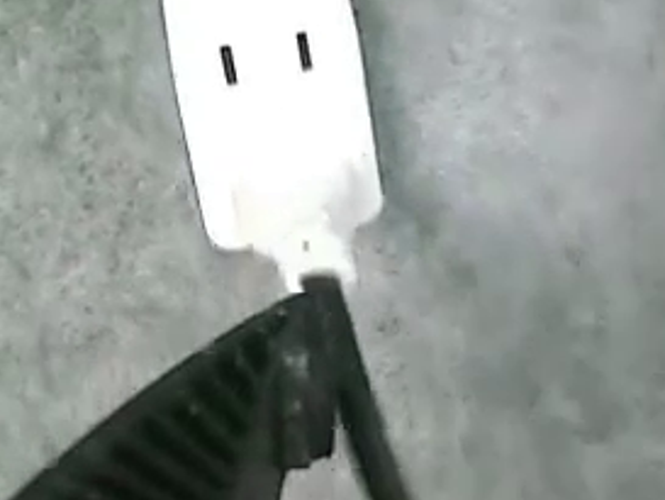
range to point (23, 337):
0.21 metres
point (171, 293) z-depth:
0.21 metres
additional distance point (40, 415) beyond point (237, 342):
0.09 metres
camera depth of point (154, 30):
0.19 metres
distance point (23, 337) to point (237, 342):
0.10 metres
